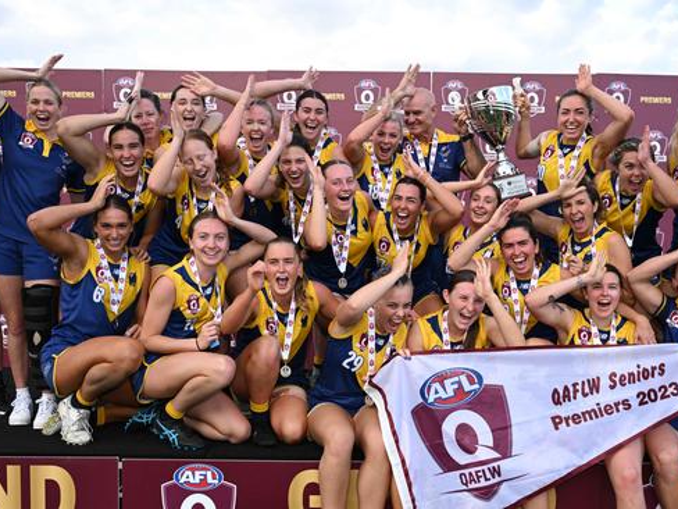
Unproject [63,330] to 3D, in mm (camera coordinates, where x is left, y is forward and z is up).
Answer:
(1580, 3405, -434)

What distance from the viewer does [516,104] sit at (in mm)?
4314

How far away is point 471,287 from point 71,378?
7.15ft

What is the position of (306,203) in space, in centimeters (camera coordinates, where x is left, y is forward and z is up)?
(20, 371, 31)

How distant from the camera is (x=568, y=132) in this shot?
404cm

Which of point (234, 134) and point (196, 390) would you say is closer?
point (196, 390)

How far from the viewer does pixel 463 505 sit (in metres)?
2.95

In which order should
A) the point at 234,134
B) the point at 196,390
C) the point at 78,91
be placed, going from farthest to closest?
the point at 78,91 > the point at 234,134 > the point at 196,390

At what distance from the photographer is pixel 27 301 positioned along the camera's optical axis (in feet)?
11.5

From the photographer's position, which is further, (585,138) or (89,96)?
(89,96)

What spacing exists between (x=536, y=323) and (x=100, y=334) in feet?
8.39

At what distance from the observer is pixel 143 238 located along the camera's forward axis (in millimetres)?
3985

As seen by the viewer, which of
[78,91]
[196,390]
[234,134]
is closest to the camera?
[196,390]

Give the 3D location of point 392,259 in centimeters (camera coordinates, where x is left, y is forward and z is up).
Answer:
(-34, 380, -3)

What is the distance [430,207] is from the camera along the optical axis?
4.07 meters

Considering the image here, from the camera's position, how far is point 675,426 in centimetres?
317

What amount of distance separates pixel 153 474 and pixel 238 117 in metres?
2.14

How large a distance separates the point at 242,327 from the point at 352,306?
2.83 ft

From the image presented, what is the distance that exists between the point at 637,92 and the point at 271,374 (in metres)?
5.43

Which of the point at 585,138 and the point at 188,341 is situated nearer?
the point at 188,341

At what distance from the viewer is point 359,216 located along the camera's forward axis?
3.81m

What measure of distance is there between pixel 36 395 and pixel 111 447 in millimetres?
1550

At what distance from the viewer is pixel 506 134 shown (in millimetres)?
4233
